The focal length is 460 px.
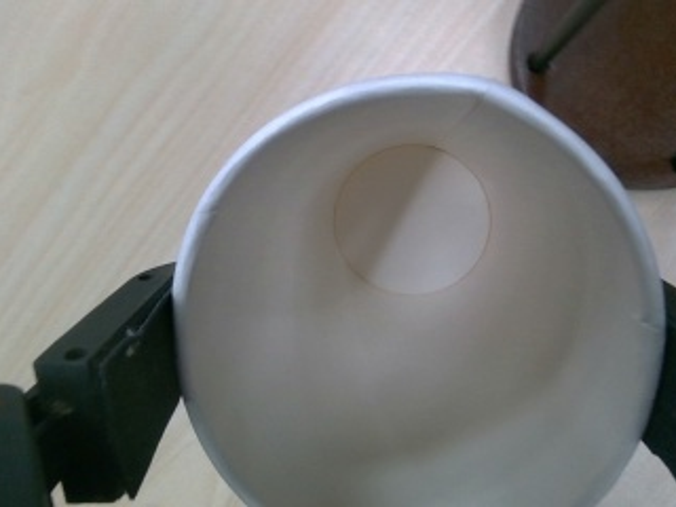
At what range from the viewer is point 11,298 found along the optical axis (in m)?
0.217

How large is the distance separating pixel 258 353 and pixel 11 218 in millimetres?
185

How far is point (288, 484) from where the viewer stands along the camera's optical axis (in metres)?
0.086

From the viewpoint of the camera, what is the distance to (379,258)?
0.164 m

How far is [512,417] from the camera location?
95 millimetres

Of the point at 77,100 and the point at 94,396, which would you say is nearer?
the point at 94,396

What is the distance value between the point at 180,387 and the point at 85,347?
2.3cm

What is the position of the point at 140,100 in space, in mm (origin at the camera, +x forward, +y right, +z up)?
(205, -88, 69)

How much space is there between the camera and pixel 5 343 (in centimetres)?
21.9

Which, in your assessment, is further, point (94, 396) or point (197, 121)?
point (197, 121)

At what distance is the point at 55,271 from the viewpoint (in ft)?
0.700

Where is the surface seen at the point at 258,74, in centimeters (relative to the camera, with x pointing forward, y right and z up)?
(19.8, -3.4, 7.7)

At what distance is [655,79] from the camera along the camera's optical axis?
6.54 inches

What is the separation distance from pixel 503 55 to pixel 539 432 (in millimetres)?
151

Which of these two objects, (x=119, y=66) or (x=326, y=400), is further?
(x=119, y=66)

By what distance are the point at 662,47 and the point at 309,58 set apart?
0.134 m

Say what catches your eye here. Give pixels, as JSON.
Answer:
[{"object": "cup", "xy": [412, 349]}]

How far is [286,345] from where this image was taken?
0.353ft
